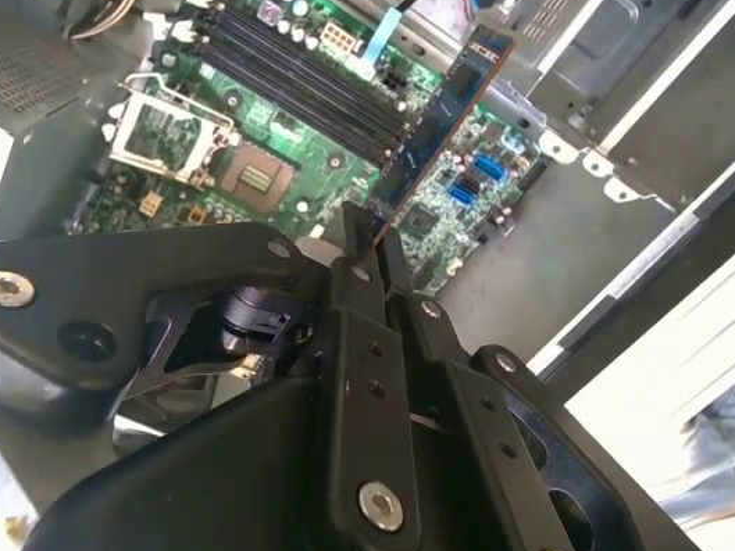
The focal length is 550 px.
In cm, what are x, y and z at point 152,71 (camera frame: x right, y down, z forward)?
(-13.0, -12.3, 32.1)

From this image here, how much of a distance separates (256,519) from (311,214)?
0.323 m

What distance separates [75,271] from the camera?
0.077 m

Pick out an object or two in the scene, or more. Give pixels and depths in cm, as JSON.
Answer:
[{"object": "ram", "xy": [443, 118], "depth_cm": 14.0}]

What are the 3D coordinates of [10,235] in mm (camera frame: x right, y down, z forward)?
(-175, -20, 259)

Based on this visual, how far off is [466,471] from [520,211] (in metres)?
0.310

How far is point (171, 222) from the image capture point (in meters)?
0.375

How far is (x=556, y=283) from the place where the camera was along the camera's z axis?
306 millimetres

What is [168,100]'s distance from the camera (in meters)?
0.318

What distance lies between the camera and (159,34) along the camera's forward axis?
316mm

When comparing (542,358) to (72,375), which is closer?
(72,375)

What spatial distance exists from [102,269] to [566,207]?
29.6cm

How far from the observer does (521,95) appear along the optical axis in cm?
21.8

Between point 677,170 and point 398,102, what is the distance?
15.8cm

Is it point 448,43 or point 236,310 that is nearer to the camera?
point 236,310

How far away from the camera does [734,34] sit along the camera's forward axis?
27.3cm

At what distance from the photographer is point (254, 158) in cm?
35.1
